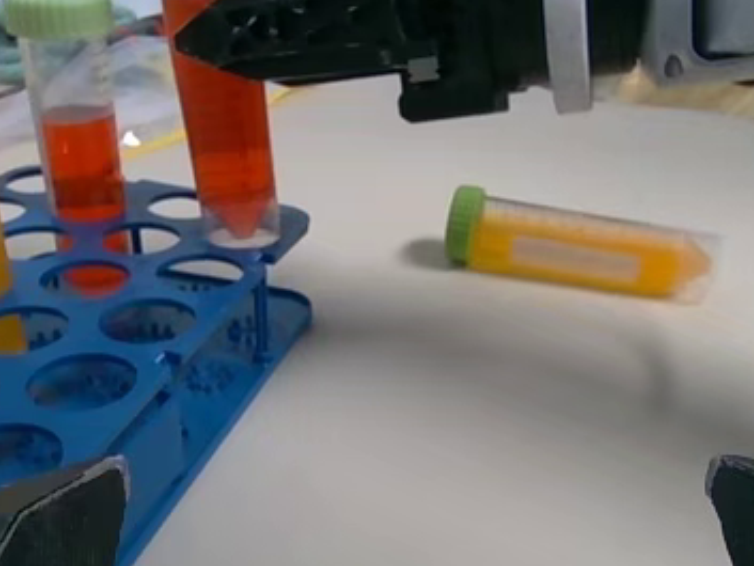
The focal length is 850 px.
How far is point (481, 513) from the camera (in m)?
0.25
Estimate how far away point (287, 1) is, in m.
0.23
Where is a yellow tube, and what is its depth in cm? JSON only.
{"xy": [579, 244], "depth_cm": 37.7}
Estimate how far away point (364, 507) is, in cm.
25.2
